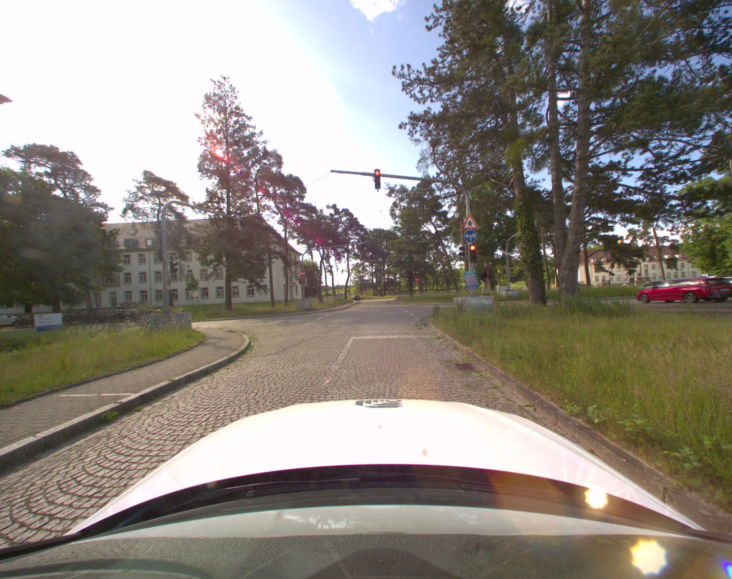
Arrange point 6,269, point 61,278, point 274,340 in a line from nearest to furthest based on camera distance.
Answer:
point 274,340, point 6,269, point 61,278

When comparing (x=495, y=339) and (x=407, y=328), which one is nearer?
(x=495, y=339)

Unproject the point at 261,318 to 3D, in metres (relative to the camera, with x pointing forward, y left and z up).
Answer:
(22.94, 8.32, -2.29)

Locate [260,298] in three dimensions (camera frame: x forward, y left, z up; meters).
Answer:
(54.43, 19.86, -1.69)

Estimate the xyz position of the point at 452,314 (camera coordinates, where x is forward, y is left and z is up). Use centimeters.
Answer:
(1033, -316, -91)

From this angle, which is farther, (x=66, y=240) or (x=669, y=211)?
(x=66, y=240)

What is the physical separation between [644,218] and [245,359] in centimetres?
1816

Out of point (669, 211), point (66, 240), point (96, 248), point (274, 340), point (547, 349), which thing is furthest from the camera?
point (96, 248)

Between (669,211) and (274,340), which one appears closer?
(274,340)

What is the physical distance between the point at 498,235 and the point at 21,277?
51.3 m

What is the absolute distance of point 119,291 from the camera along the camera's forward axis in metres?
55.7

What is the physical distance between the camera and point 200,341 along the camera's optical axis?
35.1 feet

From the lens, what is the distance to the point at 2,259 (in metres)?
22.1

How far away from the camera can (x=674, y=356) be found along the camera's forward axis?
3121 millimetres

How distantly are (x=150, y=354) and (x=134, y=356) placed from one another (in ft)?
1.25

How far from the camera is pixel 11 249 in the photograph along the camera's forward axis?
22473 millimetres

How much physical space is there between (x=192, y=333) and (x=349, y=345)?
7.58m

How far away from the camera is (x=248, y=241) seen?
3100 centimetres

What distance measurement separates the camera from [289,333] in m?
12.7

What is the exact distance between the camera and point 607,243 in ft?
108

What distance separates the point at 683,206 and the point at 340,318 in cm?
1777

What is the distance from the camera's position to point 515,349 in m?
5.49

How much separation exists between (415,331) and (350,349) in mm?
4009
